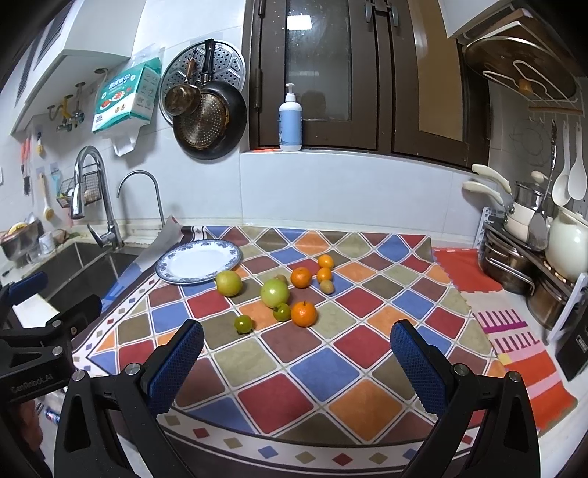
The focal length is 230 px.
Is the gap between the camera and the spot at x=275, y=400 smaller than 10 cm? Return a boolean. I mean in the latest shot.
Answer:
false
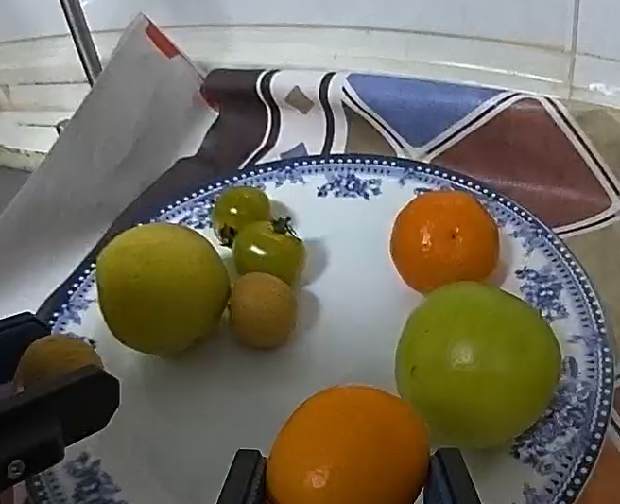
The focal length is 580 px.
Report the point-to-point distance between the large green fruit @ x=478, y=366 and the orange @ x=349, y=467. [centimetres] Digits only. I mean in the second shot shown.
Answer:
6.1
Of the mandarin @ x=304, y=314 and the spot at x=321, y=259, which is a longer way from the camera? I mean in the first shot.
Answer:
spot at x=321, y=259
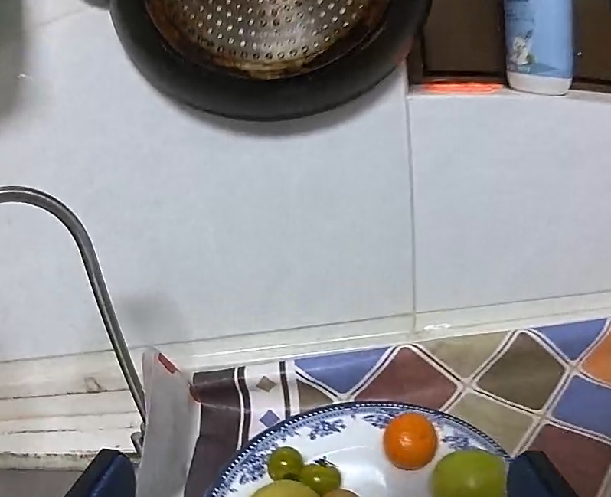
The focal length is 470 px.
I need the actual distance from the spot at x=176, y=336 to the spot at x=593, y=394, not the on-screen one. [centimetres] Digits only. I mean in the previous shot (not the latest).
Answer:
14.2
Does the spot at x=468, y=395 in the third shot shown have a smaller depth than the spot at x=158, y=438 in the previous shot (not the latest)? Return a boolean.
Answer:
false
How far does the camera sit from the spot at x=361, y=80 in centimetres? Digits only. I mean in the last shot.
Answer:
31.6
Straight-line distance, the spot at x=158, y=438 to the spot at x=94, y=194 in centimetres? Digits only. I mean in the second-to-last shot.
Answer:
14.6
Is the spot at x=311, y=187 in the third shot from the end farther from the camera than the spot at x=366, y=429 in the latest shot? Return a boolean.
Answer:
true
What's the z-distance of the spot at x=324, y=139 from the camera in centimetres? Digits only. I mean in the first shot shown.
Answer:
56.8
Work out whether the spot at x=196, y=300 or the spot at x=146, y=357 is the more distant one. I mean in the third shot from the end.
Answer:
spot at x=196, y=300
